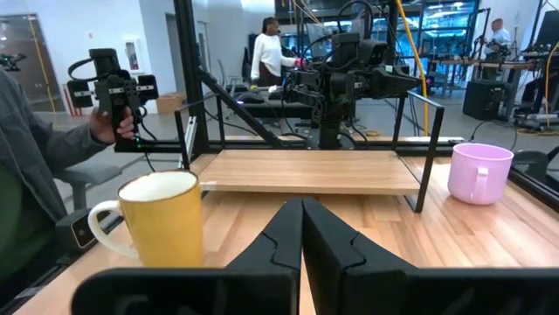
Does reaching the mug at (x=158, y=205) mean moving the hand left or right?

left

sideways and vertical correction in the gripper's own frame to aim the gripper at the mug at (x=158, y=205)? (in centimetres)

13.9 left and 9.8 down

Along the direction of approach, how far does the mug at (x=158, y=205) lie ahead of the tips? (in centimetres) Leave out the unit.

17.5

